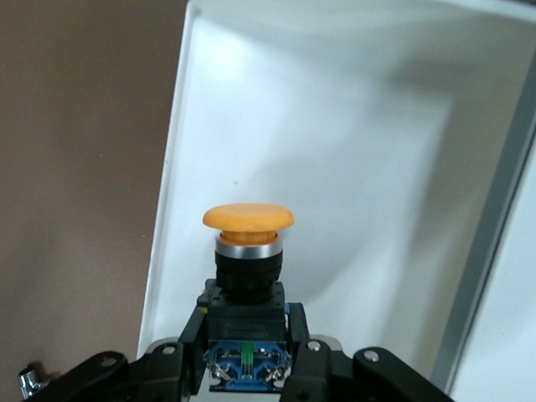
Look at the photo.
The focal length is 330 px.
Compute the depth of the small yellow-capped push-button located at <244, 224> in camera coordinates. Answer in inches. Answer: 5.2
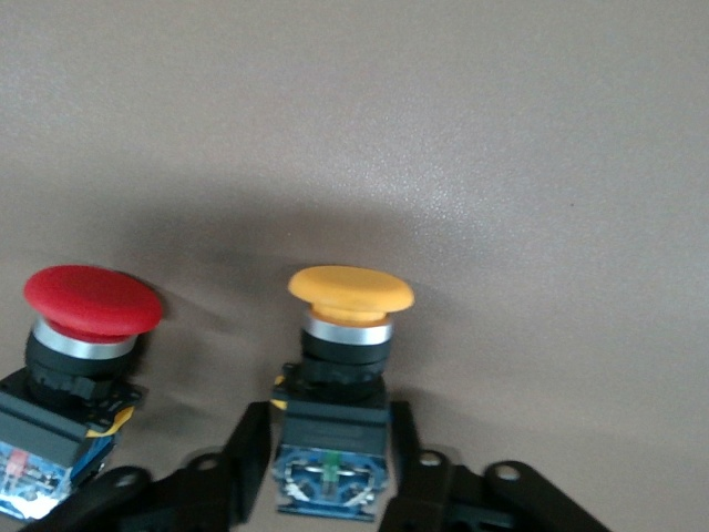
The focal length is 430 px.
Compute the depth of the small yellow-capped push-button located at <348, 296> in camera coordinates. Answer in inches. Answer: 5.2
